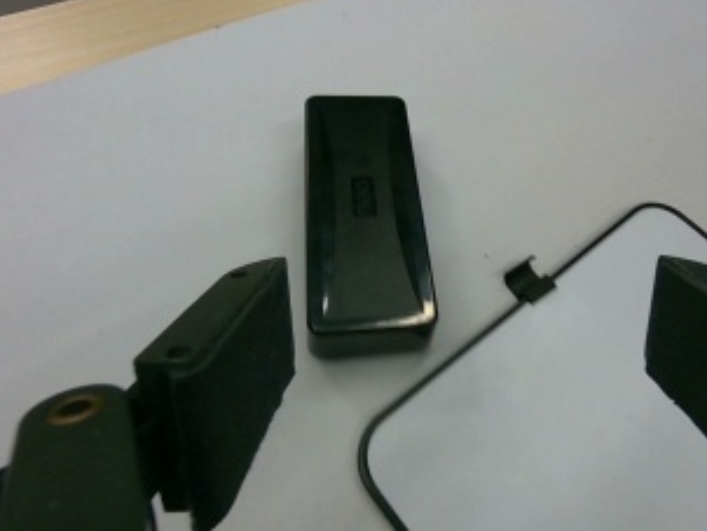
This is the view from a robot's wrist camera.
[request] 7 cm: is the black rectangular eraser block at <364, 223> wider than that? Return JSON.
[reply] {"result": false}
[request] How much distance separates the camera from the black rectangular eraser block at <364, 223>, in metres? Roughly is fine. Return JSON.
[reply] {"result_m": 0.21}
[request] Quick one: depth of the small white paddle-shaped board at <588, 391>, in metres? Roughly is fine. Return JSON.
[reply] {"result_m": 0.21}
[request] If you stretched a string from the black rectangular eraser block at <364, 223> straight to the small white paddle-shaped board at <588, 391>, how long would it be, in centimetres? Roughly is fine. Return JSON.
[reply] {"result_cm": 12}
